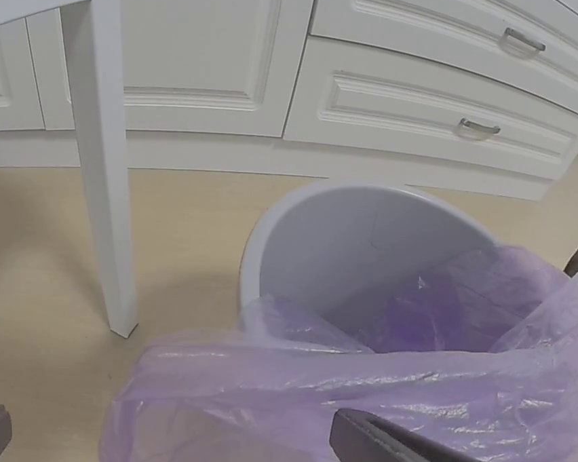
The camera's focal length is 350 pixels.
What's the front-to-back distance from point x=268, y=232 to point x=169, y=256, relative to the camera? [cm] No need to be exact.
roughly 26cm
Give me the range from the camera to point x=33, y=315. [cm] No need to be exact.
roughly 34cm
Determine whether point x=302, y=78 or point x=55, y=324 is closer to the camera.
point x=55, y=324
